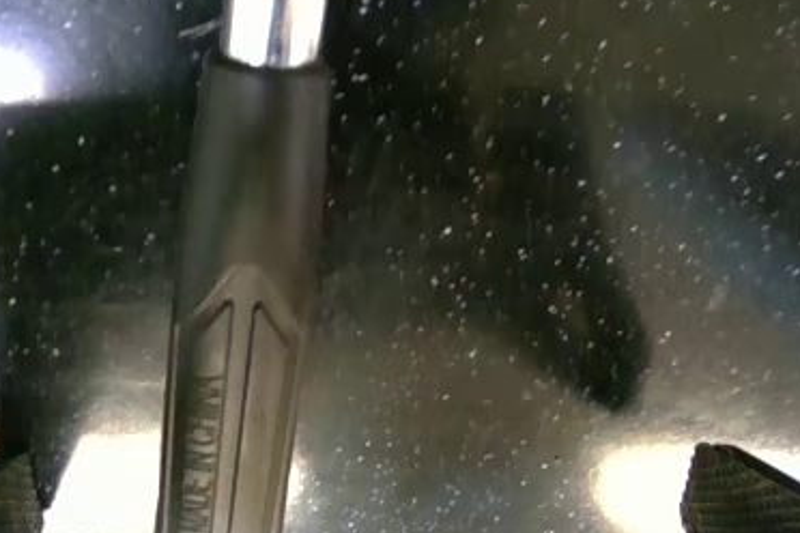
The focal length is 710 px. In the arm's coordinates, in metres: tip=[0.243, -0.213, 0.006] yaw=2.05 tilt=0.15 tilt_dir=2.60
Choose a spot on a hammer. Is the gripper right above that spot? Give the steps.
Hammer: pixel (248, 282)
Where the gripper would land: (353, 395)
Error right in the picture ≈ -0.015 m
Error up in the picture ≈ 0.028 m
Picture right, in the arm's axes = (cos(yaw), sin(yaw)) = (cos(2.05), sin(2.05)) = (-0.461, 0.887)
Picture up, in the arm's axes = (-sin(yaw), cos(yaw)) = (-0.887, -0.461)
Move = error right × picture right + error up × picture up = -0.015 × (-0.461, 0.887) + 0.028 × (-0.887, -0.461) = (-0.018, -0.026) m
Target = tip + move = (0.243, -0.213) + (-0.018, -0.026) = (0.225, -0.239) m
Length of the move = √((-0.018)² + (-0.026)²) = 0.032 m
Lined up (within 0.02 m)? 0.032 ≥ 0.02, so no
